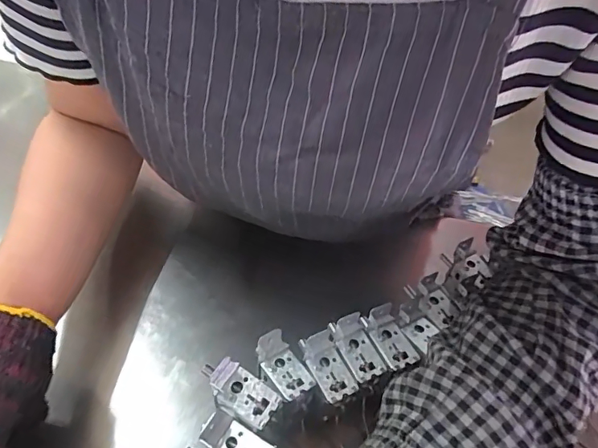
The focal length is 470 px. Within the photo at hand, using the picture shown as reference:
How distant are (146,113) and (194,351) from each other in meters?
0.182

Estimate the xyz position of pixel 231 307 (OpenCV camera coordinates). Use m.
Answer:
(-0.056, 0.069, 0.392)

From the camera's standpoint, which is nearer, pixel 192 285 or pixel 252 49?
pixel 252 49

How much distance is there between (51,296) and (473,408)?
0.262m

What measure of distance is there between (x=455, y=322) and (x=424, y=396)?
3.03 inches

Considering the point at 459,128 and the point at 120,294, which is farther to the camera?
the point at 120,294

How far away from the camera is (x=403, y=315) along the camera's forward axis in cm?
32.7

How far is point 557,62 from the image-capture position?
0.752ft

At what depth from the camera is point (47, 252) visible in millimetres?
318

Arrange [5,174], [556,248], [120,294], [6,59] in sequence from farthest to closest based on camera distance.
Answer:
[6,59] → [5,174] → [120,294] → [556,248]

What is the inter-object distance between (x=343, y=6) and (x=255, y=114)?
0.235 feet

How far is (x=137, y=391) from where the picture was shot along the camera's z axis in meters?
0.340

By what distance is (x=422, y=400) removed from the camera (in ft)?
0.861

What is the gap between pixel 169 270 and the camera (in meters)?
0.406

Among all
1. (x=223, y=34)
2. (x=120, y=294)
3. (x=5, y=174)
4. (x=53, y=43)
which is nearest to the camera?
(x=223, y=34)

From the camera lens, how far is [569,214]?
0.907 ft

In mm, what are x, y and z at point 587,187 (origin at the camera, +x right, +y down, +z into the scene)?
(158, -20, 260)

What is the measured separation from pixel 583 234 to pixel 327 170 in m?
0.154

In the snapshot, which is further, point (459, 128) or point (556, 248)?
point (556, 248)

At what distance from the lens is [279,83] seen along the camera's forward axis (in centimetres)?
25.0

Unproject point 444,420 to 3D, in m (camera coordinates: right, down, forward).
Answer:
(0.077, 0.104, 0.252)

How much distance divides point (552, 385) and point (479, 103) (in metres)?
0.153

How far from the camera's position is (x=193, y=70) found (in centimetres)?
25.4
